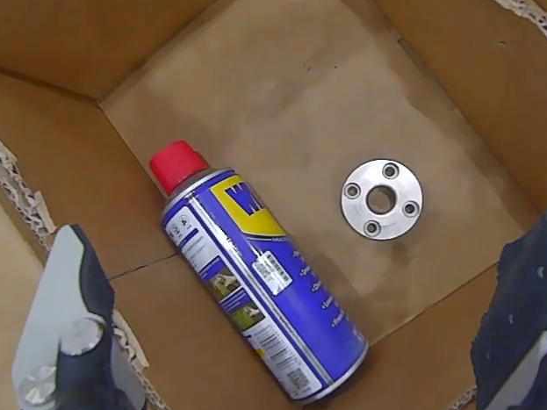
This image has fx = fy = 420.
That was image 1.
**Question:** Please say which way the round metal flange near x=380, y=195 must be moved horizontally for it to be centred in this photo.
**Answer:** left

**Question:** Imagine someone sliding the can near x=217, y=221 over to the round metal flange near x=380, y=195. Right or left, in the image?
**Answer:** right

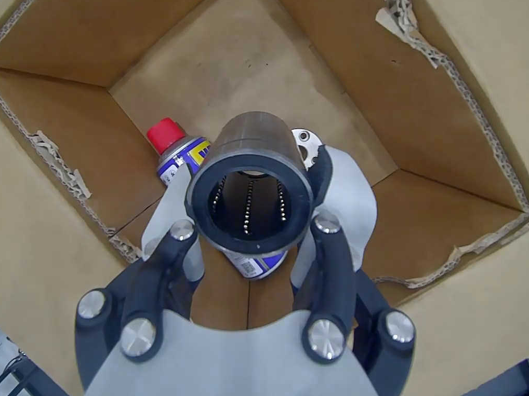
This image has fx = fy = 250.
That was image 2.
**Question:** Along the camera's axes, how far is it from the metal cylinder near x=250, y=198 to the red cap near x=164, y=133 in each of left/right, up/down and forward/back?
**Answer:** 8.4 cm left, 5.2 cm up, 12.7 cm forward

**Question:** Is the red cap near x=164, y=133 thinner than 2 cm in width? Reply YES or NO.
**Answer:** NO

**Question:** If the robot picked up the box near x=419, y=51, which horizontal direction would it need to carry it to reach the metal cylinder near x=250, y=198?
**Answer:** left

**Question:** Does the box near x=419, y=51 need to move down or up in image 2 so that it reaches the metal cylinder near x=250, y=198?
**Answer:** down

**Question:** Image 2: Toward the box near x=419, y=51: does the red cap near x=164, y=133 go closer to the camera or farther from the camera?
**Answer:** closer

